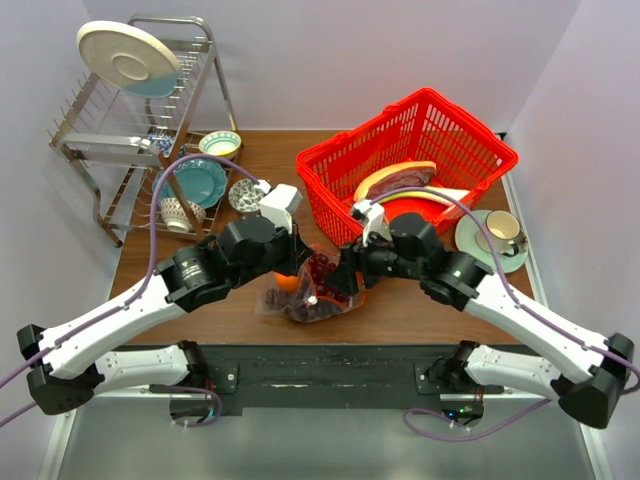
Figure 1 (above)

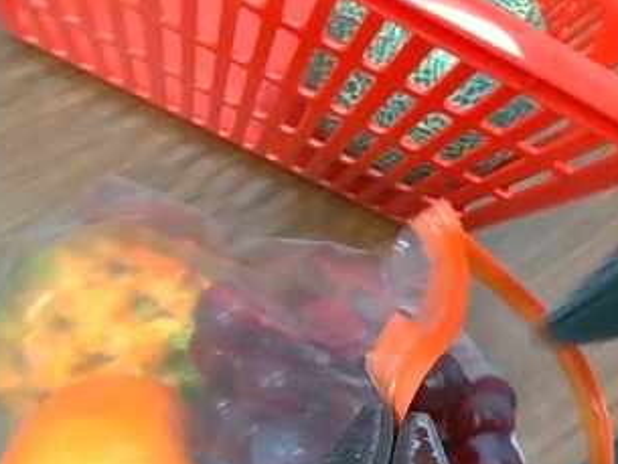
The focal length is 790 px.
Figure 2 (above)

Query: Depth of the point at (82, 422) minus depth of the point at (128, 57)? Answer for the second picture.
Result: -13.1 cm
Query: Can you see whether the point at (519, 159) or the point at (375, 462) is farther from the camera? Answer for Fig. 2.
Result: the point at (519, 159)
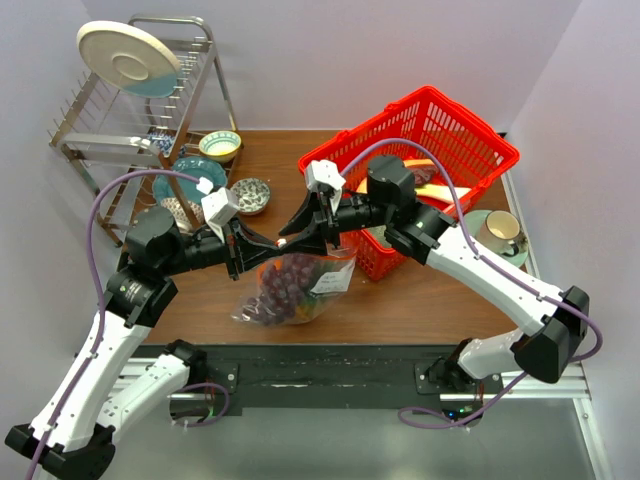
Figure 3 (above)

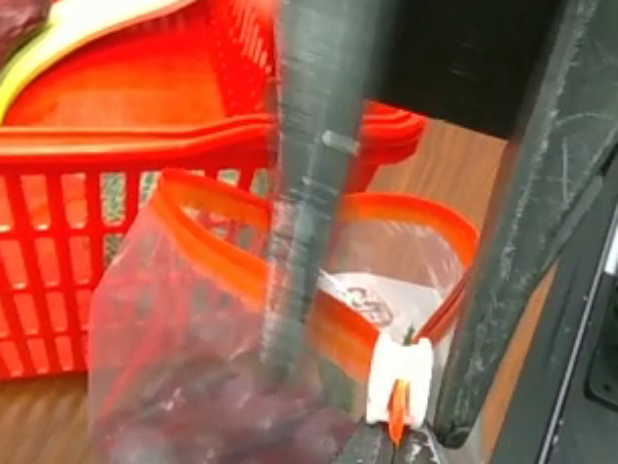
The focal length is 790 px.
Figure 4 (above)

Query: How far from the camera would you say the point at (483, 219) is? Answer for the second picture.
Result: 37.3 cm
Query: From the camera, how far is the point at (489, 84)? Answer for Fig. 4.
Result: 17.2 cm
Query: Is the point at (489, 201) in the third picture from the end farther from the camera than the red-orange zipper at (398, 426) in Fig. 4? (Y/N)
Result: Y
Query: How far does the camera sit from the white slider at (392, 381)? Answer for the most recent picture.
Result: 13.2 cm
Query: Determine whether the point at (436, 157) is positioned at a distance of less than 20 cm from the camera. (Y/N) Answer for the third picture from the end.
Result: N
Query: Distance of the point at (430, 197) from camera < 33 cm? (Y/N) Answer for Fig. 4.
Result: N
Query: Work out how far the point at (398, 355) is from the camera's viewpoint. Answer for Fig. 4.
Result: 13.4 cm
